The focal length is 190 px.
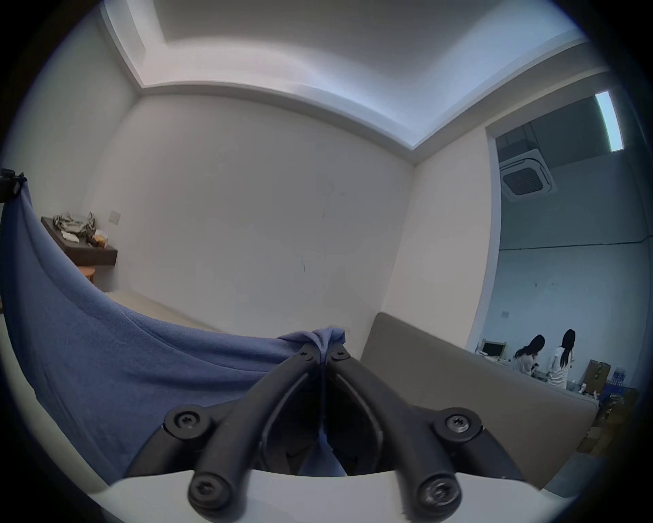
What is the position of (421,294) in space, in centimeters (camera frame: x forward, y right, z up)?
(108.7, 58.3, -20.2)

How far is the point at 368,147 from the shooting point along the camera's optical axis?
4.821 ft

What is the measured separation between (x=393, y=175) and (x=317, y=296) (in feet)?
3.94

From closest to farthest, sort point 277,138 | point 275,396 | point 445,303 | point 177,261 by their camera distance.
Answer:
point 275,396 < point 445,303 < point 177,261 < point 277,138

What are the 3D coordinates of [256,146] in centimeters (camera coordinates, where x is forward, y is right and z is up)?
(127.0, -54.3, 89.3)

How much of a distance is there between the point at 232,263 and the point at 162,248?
61.0cm

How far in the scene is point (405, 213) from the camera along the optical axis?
154.1 centimetres

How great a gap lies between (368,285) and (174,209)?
1.62 meters

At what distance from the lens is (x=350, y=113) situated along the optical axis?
1279 mm

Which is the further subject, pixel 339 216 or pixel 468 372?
pixel 339 216

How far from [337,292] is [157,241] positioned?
4.797 ft

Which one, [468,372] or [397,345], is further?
[397,345]

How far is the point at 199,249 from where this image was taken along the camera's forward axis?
3.911ft

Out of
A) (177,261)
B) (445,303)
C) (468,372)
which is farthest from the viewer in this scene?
(177,261)

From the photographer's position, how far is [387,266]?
149.7 cm

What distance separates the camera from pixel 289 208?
4.378ft

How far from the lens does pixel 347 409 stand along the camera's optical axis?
0.220 feet

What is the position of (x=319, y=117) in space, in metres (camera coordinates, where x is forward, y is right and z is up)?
(1.351, -0.061, 1.223)

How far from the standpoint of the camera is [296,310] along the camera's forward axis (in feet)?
4.40

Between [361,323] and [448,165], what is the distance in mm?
1374

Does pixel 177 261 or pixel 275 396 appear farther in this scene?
pixel 177 261

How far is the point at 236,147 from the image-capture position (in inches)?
48.59

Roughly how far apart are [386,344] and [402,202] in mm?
1153
